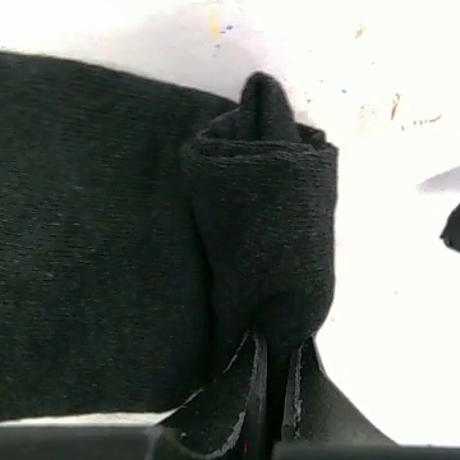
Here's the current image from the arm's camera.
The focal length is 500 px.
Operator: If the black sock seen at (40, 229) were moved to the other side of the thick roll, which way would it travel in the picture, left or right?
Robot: Right.
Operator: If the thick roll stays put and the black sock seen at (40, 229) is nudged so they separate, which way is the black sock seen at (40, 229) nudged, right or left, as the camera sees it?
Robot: Left.
